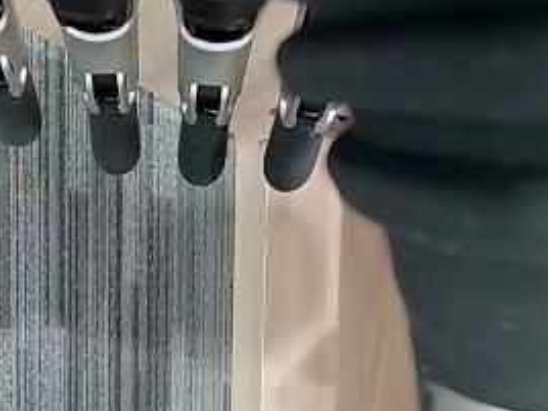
At what distance from the camera does point (48,330) appear in centimeters?
54
Can you tell how far point (322,266) is from the camera in centimeters?
64
How far does point (60,101) lie from the point of view of this shot in centimeters?
57
Given 40 cm, is point (107,187) nearer the camera than that? Return a boolean.
False
Between point (238,27) and point (289,50), which is further from where the shot was taken?
point (238,27)
What distance separates point (156,187) from the camera in centimeters?
61
How far is it from point (48,330) over to point (107,187) in centimeters?
14
What is the Euclidean distance between point (156,187) and point (289,50) in centimeters?
56
